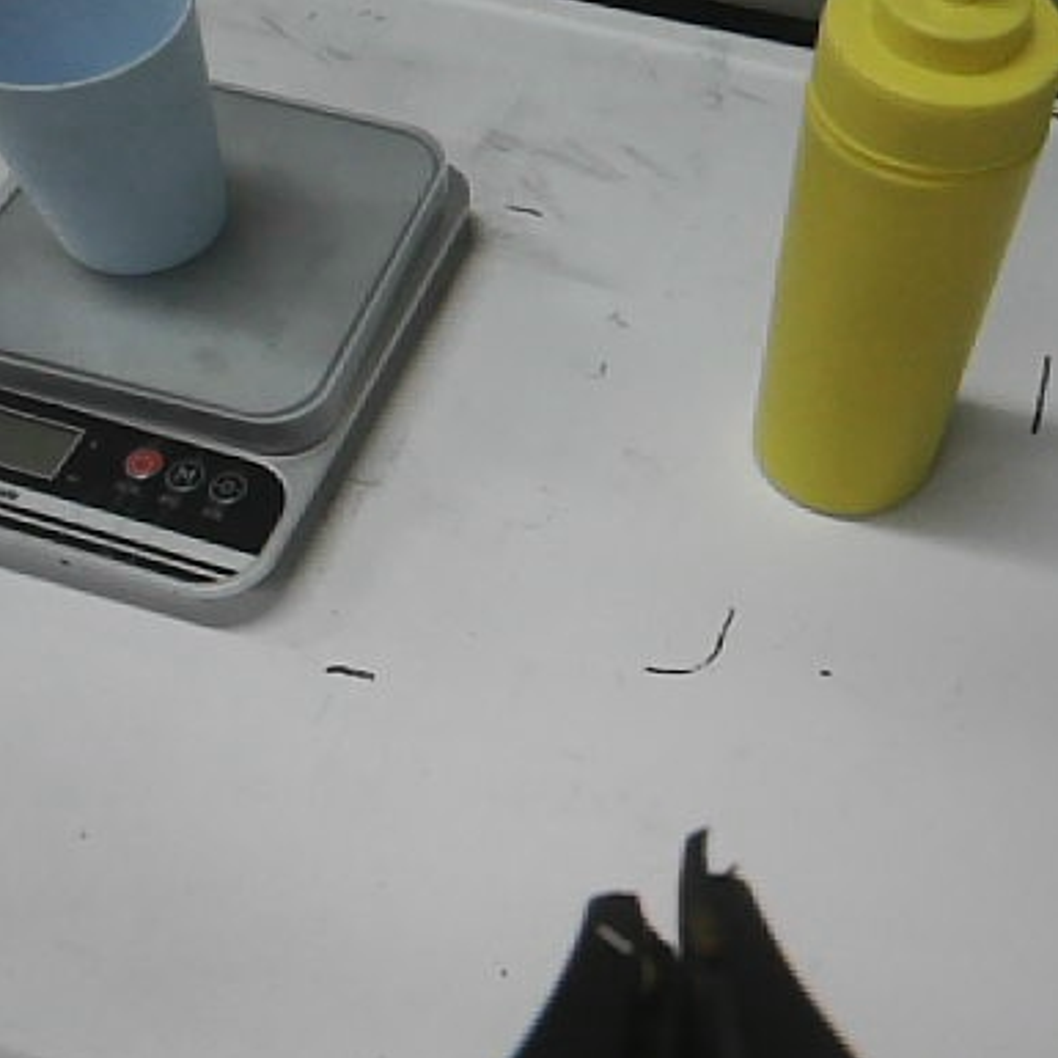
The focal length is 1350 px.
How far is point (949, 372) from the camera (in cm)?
40.7
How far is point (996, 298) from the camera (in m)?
0.515
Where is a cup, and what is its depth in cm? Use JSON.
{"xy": [86, 89], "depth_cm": 37.6}
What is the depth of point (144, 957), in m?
0.370
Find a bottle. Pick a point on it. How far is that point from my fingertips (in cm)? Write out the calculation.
Where the fingertips would meet: at (683, 993), depth ≈ 11.7 cm
Bottle: at (927, 103), depth ≈ 31.7 cm
Ahead = object depth − fingertip depth = 31.7 − 11.7 = 20.0 cm
Right of the fingertips ≈ 6.2 cm
Down from the fingertips ≈ -15.3 cm
Straight-line distance = √(ahead² + right² + down²) = √(20.0² + 6.2² + (-15.3)²) = 25.9 cm
